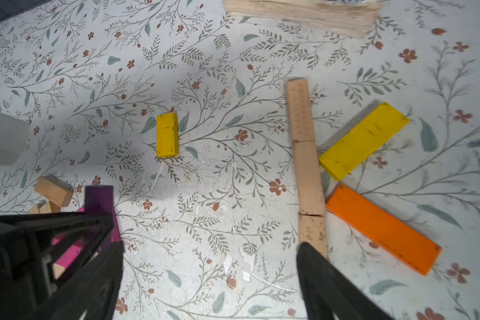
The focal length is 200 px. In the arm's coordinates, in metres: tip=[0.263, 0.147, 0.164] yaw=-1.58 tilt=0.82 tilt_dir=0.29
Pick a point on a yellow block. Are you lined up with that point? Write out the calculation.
Yellow block: at (364, 140)
Going straight down, the gripper lands at: (250, 227)
Gap right in the image ≈ 0.128 m
Gap up in the image ≈ 0.085 m
Image right, in the arm's axes = (cos(yaw), sin(yaw)) = (cos(-1.58), sin(-1.58)) = (-0.009, -1.000)
Image up, in the arm's axes = (-sin(yaw), cos(yaw)) = (1.000, -0.009)
Move = gap right × image right + gap up × image up = 0.128 × (-0.009, -1.000) + 0.085 × (1.000, -0.009) = (0.084, -0.129) m
Target = tip + move = (0.263, 0.147) + (0.084, -0.129) = (0.347, 0.018) m
Distance to move = √(0.084² + (-0.129)²) = 0.154 m
Lined up (within 0.02 m)? 0.154 ≥ 0.02, so no
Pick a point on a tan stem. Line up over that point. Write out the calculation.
Tan stem: at (304, 164)
Going straight down, the gripper lands at: (250, 227)
Gap right in the image ≈ 0.066 m
Gap up in the image ≈ 0.064 m
Image right, in the arm's axes = (cos(yaw), sin(yaw)) = (cos(-1.58), sin(-1.58)) = (-0.009, -1.000)
Image up, in the arm's axes = (-sin(yaw), cos(yaw)) = (1.000, -0.009)
Move = gap right × image right + gap up × image up = 0.066 × (-0.009, -1.000) + 0.064 × (1.000, -0.009) = (0.063, -0.067) m
Target = tip + move = (0.263, 0.147) + (0.063, -0.067) = (0.326, 0.080) m
Distance to move = √(0.063² + (-0.067)²) = 0.092 m
Lined up before the move (within 0.02 m)? 0.092 ≥ 0.02, so no
